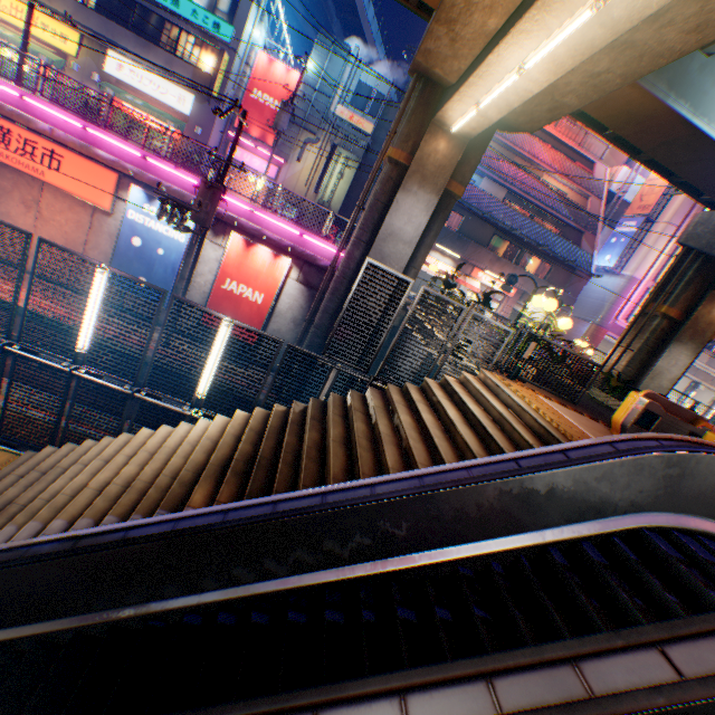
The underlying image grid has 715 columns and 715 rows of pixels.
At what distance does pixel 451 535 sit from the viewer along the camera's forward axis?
404 cm

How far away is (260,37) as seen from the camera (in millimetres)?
23734

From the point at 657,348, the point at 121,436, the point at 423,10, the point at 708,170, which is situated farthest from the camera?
the point at 657,348

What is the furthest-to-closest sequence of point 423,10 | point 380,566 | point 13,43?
1. point 13,43
2. point 423,10
3. point 380,566

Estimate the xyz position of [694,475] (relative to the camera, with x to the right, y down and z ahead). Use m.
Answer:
(3.78, 1.32, 4.01)

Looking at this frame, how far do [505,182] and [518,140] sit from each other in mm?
4555

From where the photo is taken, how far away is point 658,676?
2.16 m

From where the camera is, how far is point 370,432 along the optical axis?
21.6 feet

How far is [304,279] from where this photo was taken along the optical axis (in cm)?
1669

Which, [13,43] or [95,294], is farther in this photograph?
[13,43]

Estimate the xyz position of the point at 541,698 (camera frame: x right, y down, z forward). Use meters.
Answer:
(1.10, 2.05, 2.14)

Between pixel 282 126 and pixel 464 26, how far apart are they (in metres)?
16.9

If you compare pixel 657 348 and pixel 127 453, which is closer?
pixel 127 453

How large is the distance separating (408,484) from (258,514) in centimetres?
167

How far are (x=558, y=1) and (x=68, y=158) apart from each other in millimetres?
17308

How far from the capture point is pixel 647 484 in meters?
4.00

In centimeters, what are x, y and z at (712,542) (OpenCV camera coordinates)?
(417, 217, 420)

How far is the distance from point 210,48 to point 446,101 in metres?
20.5

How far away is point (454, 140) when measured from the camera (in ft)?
42.2

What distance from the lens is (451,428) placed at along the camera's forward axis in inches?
245

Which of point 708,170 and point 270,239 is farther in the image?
point 270,239

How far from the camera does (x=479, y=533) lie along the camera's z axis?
13.3 ft

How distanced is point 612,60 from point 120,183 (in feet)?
55.4
